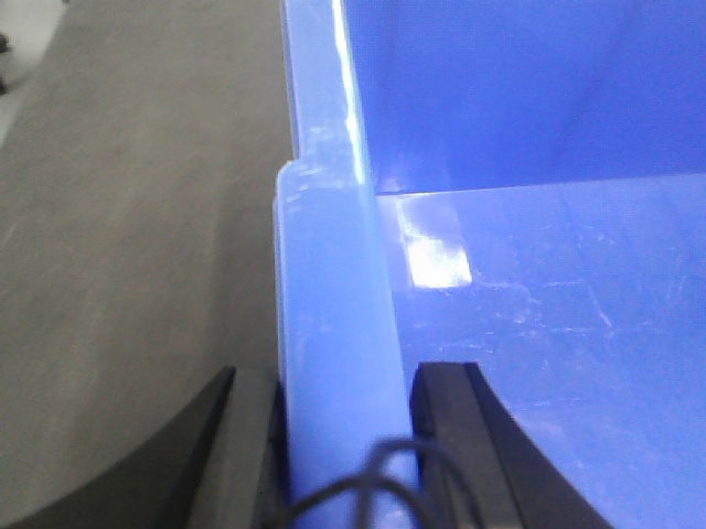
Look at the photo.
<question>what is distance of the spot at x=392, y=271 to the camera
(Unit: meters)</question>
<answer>0.308 m</answer>
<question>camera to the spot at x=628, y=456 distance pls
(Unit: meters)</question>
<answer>0.263 m</answer>
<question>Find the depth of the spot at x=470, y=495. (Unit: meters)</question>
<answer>0.073 m</answer>
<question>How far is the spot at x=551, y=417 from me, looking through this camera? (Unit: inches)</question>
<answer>10.6 in</answer>
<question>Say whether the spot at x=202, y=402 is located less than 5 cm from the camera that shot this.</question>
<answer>No</answer>
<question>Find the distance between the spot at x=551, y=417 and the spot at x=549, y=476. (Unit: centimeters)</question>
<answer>21.4 cm</answer>
